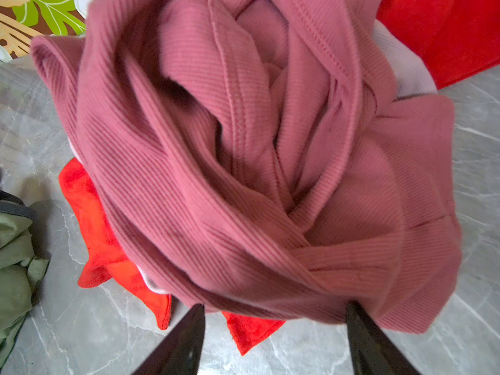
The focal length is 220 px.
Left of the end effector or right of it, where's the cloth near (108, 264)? left
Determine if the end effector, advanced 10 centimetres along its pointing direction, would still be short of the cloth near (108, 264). no
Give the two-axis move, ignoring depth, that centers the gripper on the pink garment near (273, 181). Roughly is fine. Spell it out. zero centimetres right, five centimetres up
